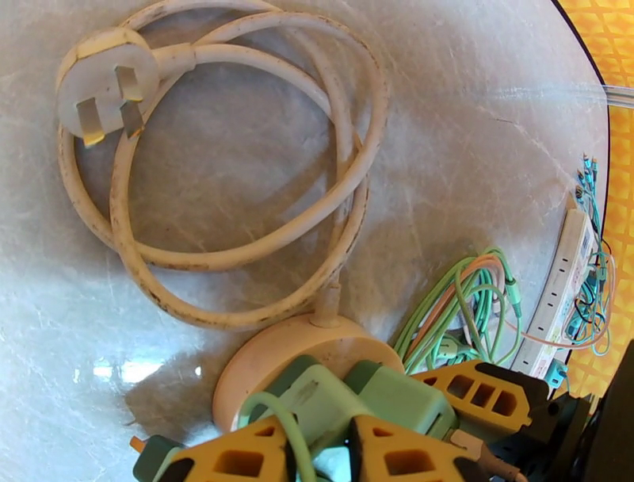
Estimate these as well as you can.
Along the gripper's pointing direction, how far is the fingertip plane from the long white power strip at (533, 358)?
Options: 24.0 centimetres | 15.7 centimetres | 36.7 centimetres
15.7 centimetres
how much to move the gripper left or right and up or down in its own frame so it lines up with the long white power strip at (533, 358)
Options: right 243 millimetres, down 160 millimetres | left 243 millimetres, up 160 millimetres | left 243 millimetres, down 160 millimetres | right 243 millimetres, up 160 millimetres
right 243 millimetres, down 160 millimetres
